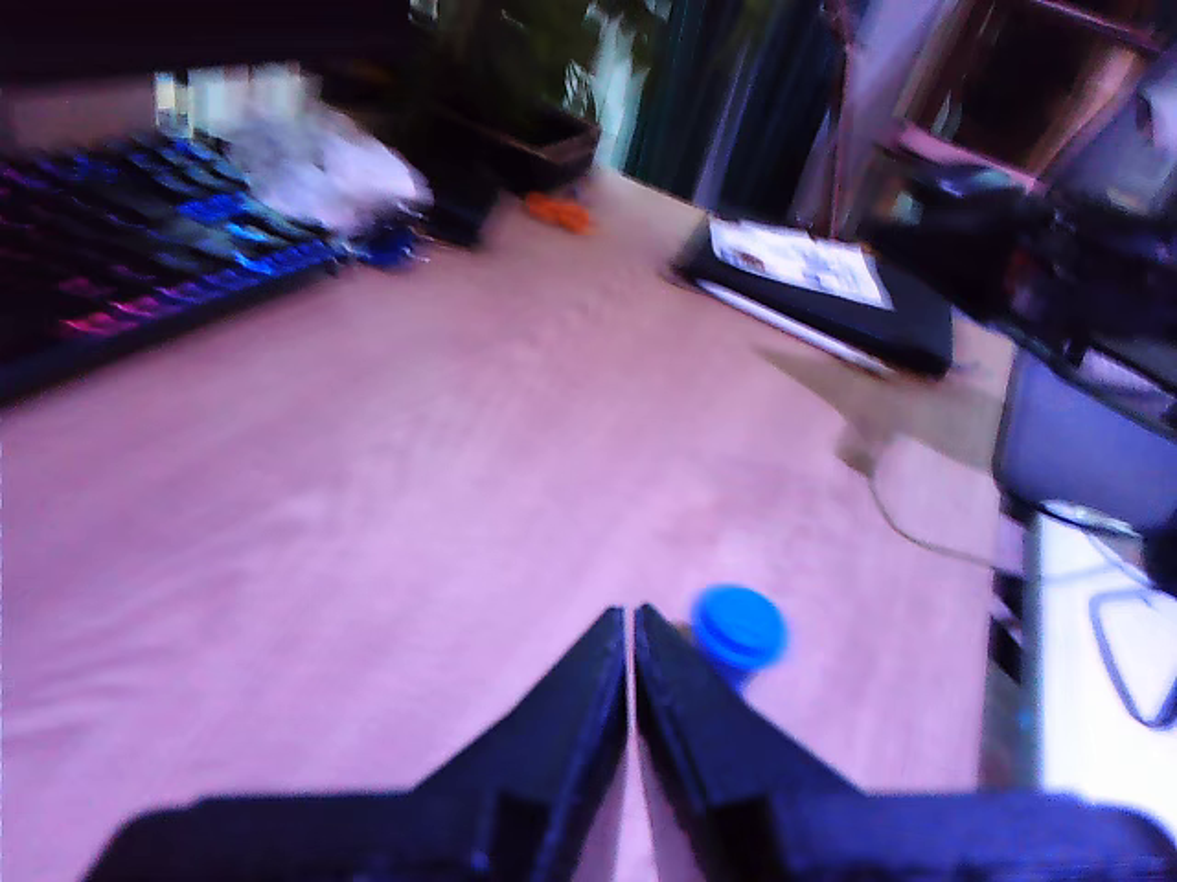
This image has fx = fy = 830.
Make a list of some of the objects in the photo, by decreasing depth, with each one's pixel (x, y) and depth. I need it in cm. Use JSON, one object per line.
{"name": "white paper", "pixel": [786, 256], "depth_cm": 65.3}
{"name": "orange object", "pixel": [565, 214], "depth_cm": 64.7}
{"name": "potted plant", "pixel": [506, 87], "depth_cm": 62.6}
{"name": "crumpled clear plastic bag", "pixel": [319, 166], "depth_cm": 53.5}
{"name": "black keyboard", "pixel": [122, 247], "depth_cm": 38.8}
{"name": "blue bottle cap", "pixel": [742, 629], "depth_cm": 29.8}

